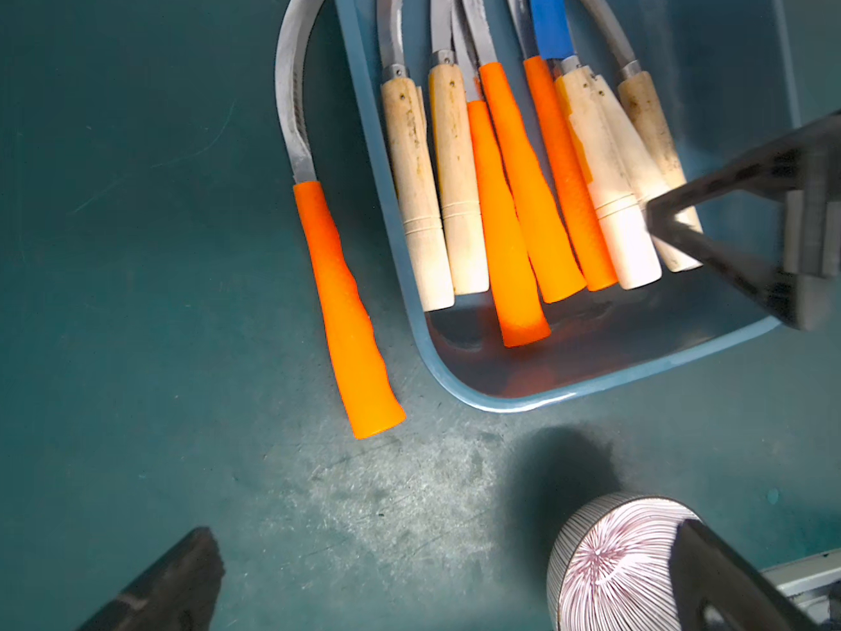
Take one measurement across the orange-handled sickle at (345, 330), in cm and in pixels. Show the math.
Physical size ≈ 14.1 cm
Opposite edges: (294, 191), (382, 431)
Apparent size = √((382 - 294)² + (431 - 191)²) = 256 px
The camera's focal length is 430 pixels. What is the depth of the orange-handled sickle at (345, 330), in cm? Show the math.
Distance = focal length · physical size / apparent size = 430 · 14.1 / 256 = 23.7 cm
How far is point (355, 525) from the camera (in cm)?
27.1
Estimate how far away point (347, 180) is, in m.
0.265
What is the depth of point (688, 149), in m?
0.299
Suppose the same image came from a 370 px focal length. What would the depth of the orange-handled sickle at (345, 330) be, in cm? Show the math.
Distance = focal length · physical size / apparent size = 370 · 14.1 / 256 = 20.4 cm
